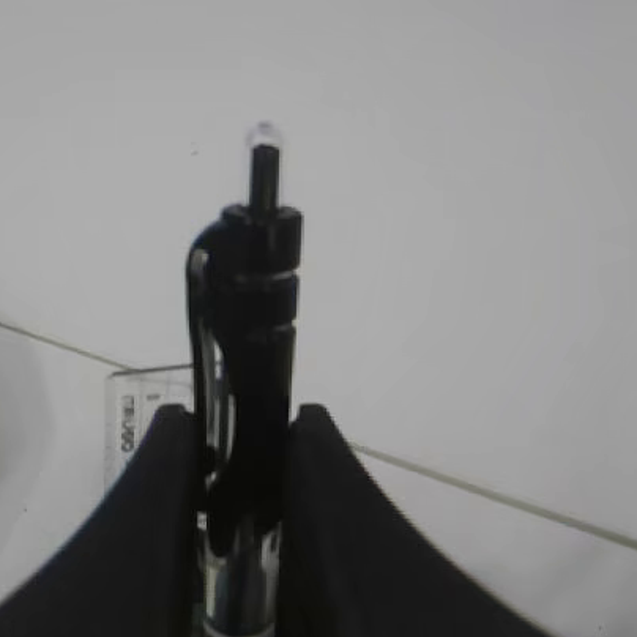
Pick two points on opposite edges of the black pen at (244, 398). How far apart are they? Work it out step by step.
True size ~ 1.3 cm
Opposite edges: (196, 396), (289, 401)
Size in the image = sqrt((289 - 196)**2 + (401 - 396)**2) = 93 px
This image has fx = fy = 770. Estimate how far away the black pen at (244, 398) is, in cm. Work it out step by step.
Distance from the camera = focal length * true size / size in the image = 770 * 1.3 / 93 = 10.8 cm
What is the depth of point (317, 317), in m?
0.37
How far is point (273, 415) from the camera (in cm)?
11.1
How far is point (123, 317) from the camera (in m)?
0.38
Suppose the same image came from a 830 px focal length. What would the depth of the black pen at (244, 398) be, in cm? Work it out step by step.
Distance from the camera = focal length * true size / size in the image = 830 * 1.3 / 93 = 11.6 cm
